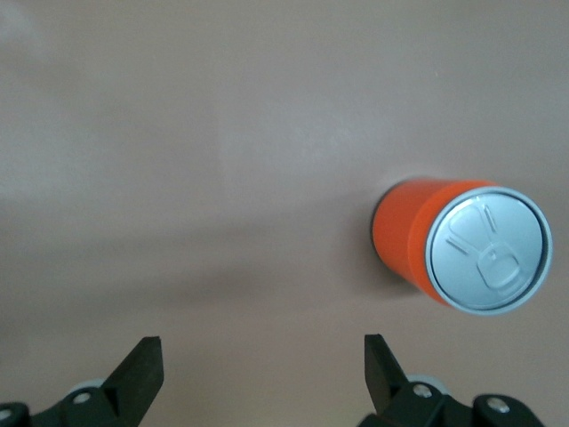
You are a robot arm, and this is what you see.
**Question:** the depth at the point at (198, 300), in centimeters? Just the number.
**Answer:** 63.3

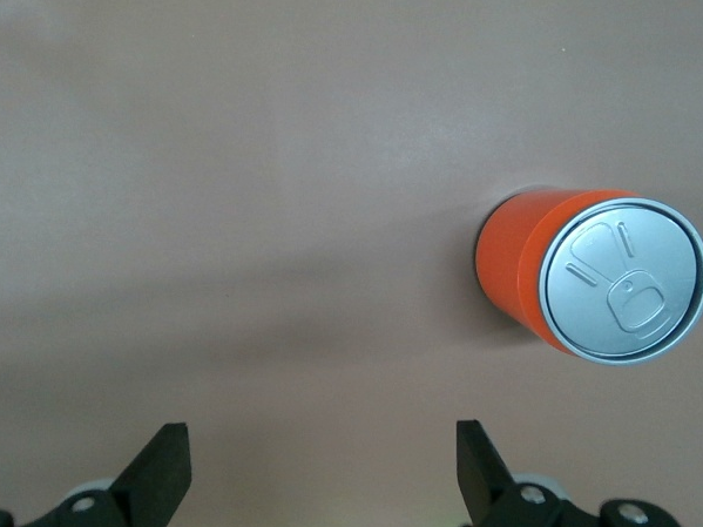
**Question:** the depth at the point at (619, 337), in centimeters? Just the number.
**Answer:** 43.9

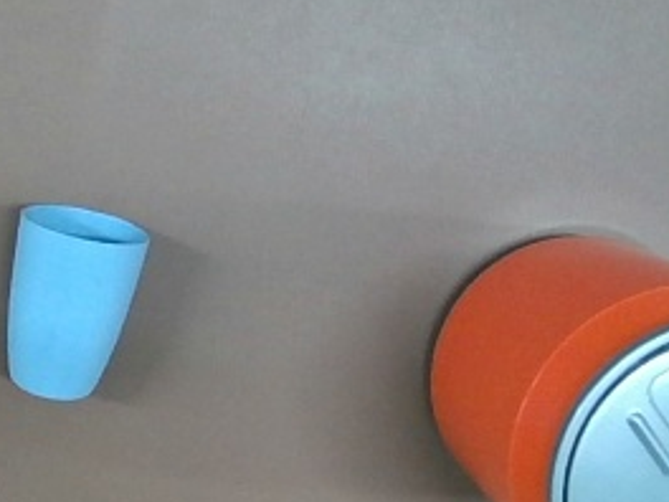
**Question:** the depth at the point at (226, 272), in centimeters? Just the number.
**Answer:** 63.3

